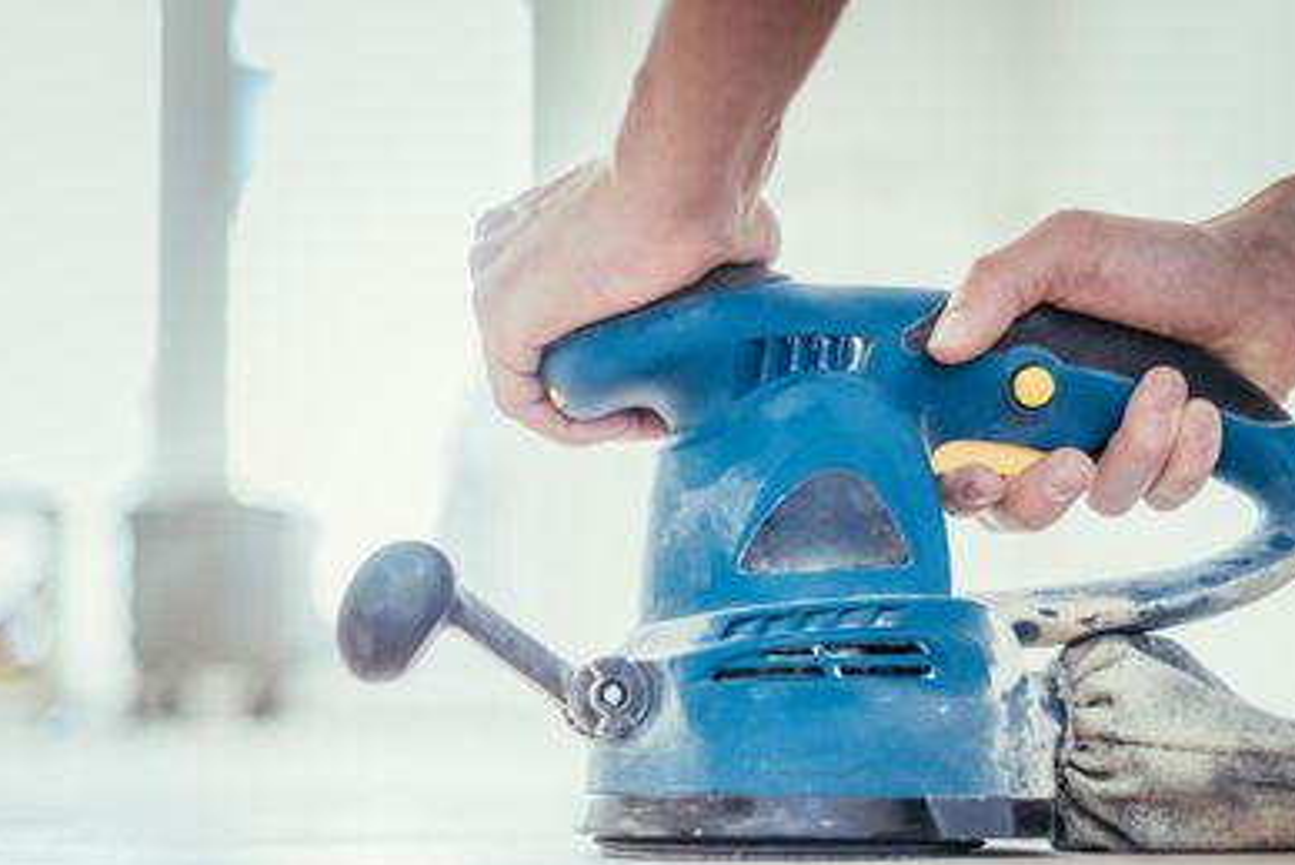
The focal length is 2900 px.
the power tool observed depth: 914 millimeters
distance from camera to the black rubber grip: 978 millimeters
depth reading for the spot at (1163, 265): 1013 millimeters
lens-to-spot at (1216, 328) distance: 1056 millimeters
the spot at (589, 696) camera depth: 888 millimeters
the spot at (679, 495) depth value: 937 millimeters
